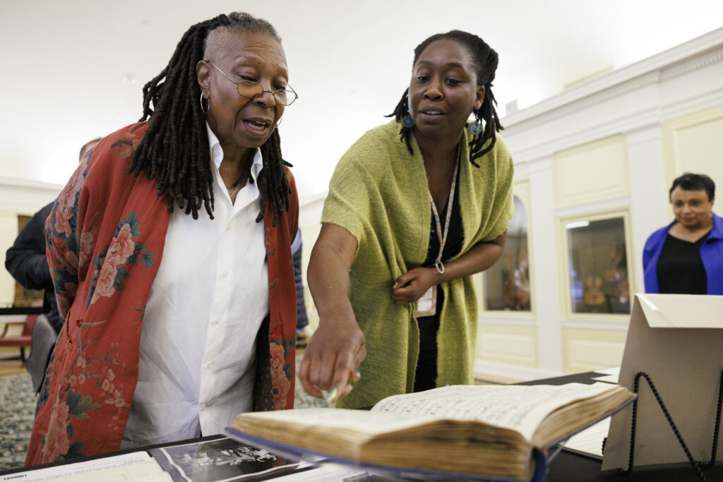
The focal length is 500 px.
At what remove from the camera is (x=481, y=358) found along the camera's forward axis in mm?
6953

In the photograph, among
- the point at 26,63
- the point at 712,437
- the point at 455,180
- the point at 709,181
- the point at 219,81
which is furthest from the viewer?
the point at 26,63

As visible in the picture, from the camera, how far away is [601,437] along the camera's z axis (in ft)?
2.74

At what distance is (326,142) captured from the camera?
862 centimetres

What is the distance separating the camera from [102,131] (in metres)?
8.61

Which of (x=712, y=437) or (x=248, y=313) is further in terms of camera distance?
(x=248, y=313)

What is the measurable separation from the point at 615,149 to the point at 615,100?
1.75 feet

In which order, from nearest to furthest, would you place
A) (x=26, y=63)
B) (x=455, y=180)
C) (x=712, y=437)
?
(x=712, y=437)
(x=455, y=180)
(x=26, y=63)

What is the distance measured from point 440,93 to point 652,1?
14.9 feet

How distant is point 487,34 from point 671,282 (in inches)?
128

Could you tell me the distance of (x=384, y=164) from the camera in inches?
44.7

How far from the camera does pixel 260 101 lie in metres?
1.02

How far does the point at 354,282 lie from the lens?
3.91ft

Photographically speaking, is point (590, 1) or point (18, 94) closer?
point (590, 1)

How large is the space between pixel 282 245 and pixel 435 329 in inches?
16.4

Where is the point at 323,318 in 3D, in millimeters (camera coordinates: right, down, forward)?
(-52, 108, 688)

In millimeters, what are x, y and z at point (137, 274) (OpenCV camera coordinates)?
(-420, 62, 931)

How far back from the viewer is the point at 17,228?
10148 mm

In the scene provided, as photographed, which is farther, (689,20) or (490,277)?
(490,277)

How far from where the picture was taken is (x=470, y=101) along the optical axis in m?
1.16

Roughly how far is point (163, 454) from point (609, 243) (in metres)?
5.65

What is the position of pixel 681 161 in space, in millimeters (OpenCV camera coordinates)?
(3146, -777, 4879)

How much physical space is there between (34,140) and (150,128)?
964 cm
